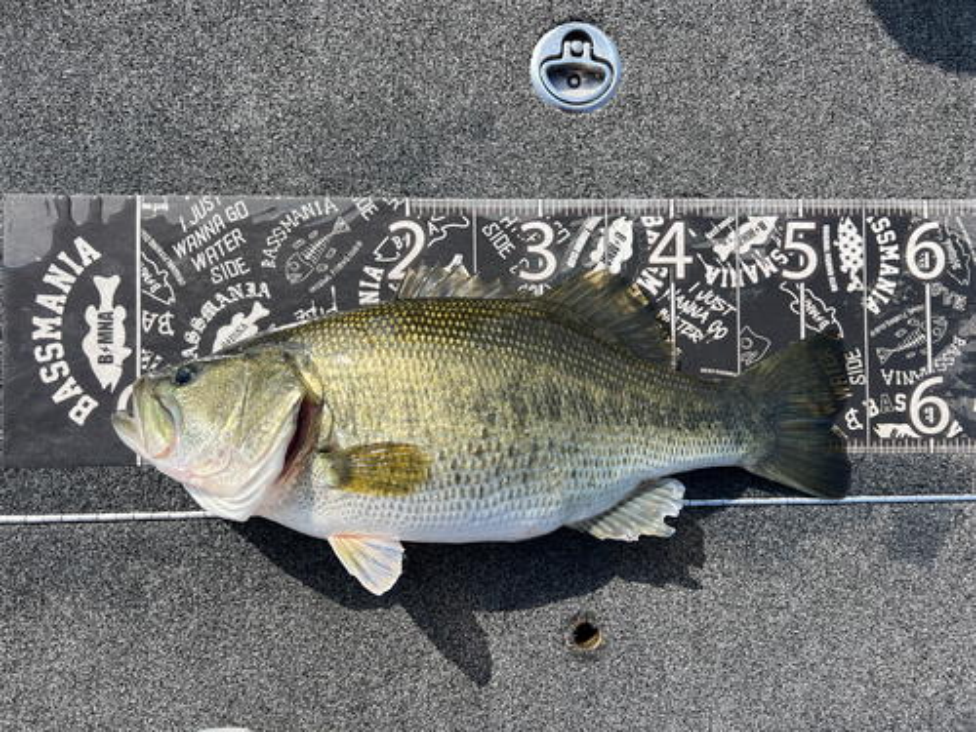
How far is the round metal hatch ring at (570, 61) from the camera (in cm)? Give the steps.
Opposite edges: (529, 66), (621, 66)
Real size ≈ 7.0 cm
Apparent size = 621 − 529 = 92 px
Focal length ≈ 730 px
Distance = focal length × real size / apparent size = 730 × 7.0 / 92 = 55.5 cm
